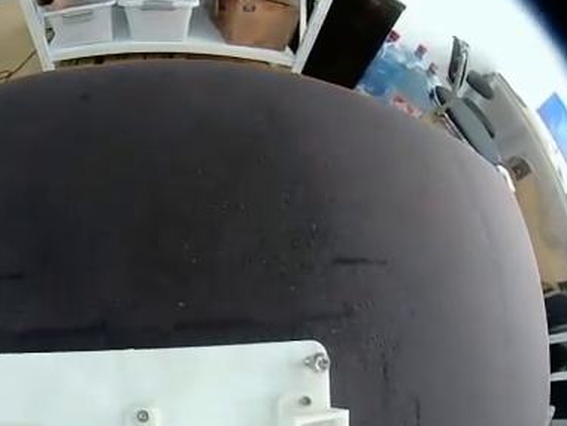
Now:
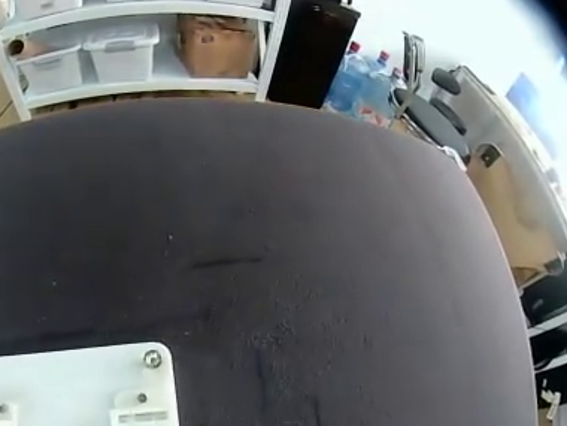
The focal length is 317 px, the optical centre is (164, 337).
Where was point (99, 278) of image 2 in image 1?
[247, 263]
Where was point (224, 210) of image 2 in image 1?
[355, 206]
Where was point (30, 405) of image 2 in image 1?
[177, 412]
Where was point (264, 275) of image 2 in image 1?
[390, 280]
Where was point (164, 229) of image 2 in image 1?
[307, 217]
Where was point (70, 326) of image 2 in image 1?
[219, 316]
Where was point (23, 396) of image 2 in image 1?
[167, 401]
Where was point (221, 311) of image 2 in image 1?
[360, 313]
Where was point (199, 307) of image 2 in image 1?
[343, 306]
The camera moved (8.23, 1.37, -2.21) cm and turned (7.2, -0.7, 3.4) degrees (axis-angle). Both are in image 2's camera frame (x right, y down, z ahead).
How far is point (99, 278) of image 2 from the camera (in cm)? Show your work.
Same point in image 1: (247, 263)
Lens distortion: small
Without the rotation = (247, 263) rotated by (-7.2, 0.7, -3.4) degrees = (246, 299)
Parallax in x = 246 - 99 = 147 px
Pixels from centre = 246 - 164 = 82 px
Depth = (focal length * move right - pixels from centre * move ahead) / parallax = (317 * 8.23 - 82 * (-2.21)) / 147 = (2608.91 - (-181.22)) / 147 = 2790.13 / 147 = 19.0 cm
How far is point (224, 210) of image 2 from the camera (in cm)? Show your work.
Same point in image 1: (355, 206)
Lens distortion: too large to triangulate
Estimated depth ≈ 19.7 cm
